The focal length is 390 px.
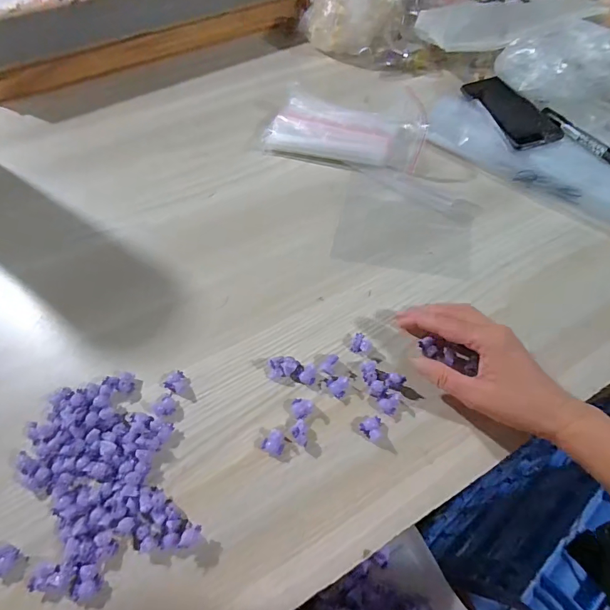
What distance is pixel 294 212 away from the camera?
47.9cm

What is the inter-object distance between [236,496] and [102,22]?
28.54 inches

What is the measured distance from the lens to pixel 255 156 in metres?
0.550

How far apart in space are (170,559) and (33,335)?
264 mm

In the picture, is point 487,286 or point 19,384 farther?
point 487,286

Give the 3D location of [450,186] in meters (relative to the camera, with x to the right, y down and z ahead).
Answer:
(0.187, -0.152, 0.498)

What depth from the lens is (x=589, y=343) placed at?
1.220 feet

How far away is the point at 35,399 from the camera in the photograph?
0.356m

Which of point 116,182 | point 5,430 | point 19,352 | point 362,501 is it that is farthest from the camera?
point 116,182

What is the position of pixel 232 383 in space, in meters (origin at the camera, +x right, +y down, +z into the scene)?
(-0.068, 0.074, 0.365)

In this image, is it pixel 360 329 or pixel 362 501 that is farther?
pixel 360 329

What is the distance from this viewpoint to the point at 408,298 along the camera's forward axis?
409mm

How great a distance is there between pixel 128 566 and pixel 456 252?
1.387 ft

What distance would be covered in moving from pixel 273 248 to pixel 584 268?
1.125ft

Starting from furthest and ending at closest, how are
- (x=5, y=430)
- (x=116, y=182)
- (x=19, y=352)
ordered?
(x=116, y=182), (x=19, y=352), (x=5, y=430)

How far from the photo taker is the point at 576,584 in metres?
0.371

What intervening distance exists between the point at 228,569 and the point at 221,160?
479 millimetres

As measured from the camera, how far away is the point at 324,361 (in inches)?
14.54

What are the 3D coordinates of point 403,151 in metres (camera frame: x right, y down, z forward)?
(0.129, -0.201, 0.508)

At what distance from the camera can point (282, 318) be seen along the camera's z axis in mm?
401

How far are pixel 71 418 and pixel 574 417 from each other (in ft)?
1.323

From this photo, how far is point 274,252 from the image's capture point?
17.53 inches

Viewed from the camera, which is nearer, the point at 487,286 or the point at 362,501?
the point at 362,501
